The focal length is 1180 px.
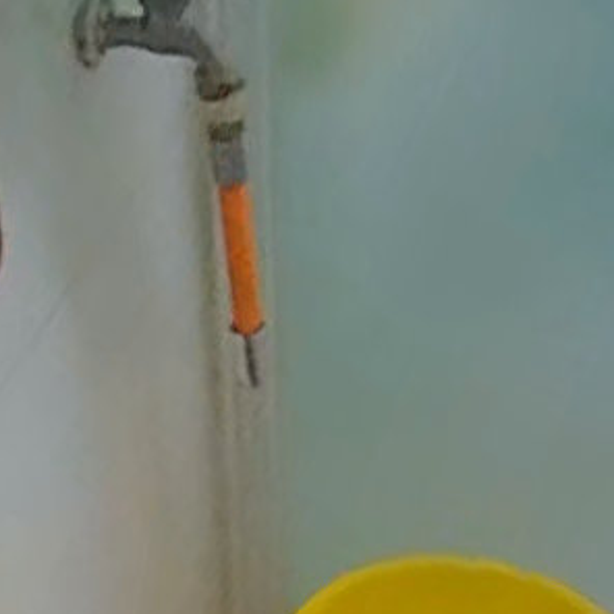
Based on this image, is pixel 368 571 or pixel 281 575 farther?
pixel 281 575

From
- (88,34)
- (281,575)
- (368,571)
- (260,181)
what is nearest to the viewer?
(88,34)

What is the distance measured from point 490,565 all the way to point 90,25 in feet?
2.040

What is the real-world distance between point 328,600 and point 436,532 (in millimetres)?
116

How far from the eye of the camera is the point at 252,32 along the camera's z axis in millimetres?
844

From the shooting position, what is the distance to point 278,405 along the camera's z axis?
1054mm

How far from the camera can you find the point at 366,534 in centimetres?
110.6

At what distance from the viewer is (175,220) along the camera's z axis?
0.954 meters

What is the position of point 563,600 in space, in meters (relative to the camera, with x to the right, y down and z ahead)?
(0.240, 0.276, 1.081)

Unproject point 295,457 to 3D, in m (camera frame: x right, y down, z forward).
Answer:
(-0.010, 0.138, 1.086)

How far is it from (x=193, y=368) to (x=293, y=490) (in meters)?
0.161

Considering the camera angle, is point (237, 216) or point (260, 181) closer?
point (237, 216)

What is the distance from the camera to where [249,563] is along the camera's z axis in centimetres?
118.5

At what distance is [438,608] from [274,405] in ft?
0.804

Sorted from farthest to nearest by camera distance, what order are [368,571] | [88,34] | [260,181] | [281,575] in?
[281,575]
[368,571]
[260,181]
[88,34]

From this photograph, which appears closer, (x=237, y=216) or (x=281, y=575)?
(x=237, y=216)

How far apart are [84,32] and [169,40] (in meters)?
0.047

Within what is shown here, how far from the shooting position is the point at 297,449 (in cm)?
107.8

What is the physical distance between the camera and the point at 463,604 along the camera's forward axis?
1.084 m

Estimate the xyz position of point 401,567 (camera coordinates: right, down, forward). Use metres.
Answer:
(0.086, 0.240, 1.075)

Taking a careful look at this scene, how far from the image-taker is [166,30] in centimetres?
69.0

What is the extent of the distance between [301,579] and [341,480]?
6.14 inches

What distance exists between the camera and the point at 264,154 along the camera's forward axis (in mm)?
907
